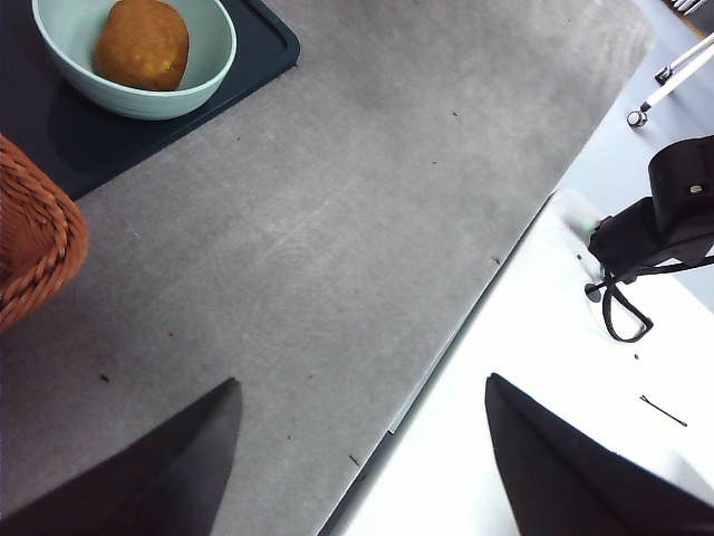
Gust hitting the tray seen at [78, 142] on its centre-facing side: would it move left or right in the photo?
left
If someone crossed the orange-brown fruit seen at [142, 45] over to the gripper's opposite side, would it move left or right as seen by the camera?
right
